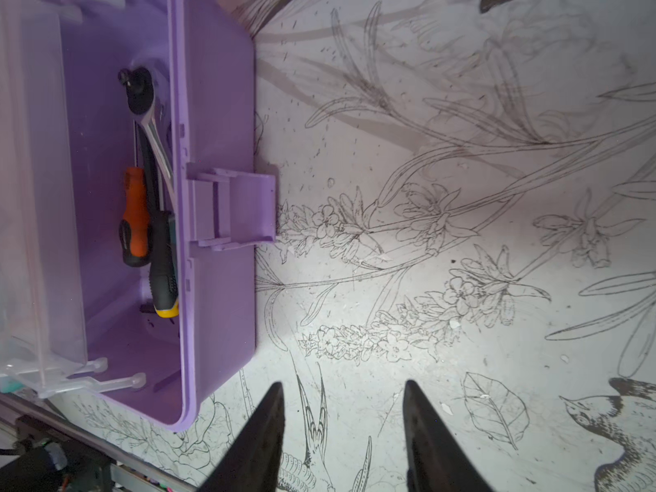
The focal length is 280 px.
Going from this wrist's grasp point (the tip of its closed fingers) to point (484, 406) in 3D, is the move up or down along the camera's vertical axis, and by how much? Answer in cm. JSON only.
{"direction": "down", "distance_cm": 4.7}

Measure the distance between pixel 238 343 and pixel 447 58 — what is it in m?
0.230

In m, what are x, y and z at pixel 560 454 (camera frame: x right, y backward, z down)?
(0.138, -0.159, 0.116)

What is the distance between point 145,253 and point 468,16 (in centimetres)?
29.5

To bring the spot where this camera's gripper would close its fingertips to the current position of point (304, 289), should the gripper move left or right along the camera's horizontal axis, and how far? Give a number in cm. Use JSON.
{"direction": "left", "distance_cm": 2.3}

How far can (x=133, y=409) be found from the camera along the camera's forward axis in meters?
0.198

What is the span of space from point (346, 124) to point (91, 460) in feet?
1.518

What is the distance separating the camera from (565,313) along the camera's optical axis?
0.149 meters

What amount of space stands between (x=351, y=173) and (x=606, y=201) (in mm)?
142

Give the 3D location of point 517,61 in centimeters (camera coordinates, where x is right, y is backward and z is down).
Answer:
(10.4, -14.4, -9.4)

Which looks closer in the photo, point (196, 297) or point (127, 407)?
point (196, 297)

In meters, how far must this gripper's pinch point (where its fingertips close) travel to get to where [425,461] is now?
0.031

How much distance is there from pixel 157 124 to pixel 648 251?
0.335m

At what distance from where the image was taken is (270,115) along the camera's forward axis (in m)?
0.211

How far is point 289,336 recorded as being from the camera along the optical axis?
228mm

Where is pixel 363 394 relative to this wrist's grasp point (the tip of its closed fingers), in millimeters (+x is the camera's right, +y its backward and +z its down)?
(21, -111, 54)

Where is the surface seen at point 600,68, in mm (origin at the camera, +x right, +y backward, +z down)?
(138, -131, -84)

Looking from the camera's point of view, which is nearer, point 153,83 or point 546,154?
point 546,154

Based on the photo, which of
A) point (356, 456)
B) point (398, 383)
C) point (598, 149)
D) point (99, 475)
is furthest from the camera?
point (99, 475)

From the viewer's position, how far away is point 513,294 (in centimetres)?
15.8

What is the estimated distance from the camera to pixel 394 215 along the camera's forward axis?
18.2 cm

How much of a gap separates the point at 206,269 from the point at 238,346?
0.229 ft

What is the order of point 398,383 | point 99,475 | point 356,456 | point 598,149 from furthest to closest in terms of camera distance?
point 99,475 → point 356,456 → point 398,383 → point 598,149

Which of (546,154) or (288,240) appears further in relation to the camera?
(288,240)

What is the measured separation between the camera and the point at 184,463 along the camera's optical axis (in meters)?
0.303

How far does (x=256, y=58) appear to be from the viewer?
0.689 feet

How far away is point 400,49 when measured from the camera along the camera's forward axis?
16.8 centimetres
